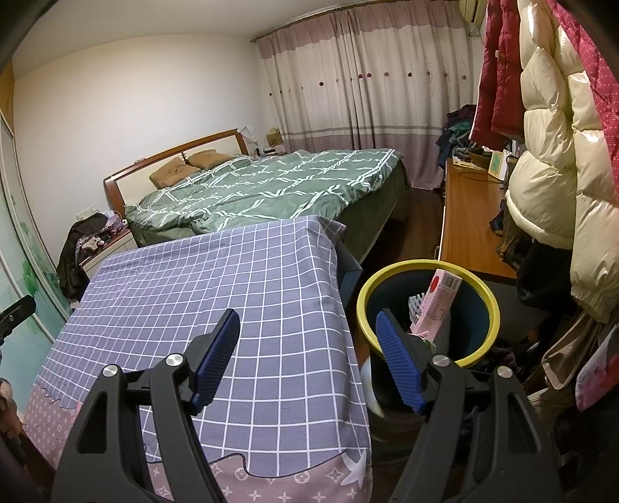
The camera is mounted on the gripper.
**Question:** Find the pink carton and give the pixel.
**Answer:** (439, 300)

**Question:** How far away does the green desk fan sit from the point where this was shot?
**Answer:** green desk fan not visible

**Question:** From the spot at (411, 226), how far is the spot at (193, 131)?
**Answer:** 263 centimeters

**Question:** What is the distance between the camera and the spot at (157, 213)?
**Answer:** 154 centimeters

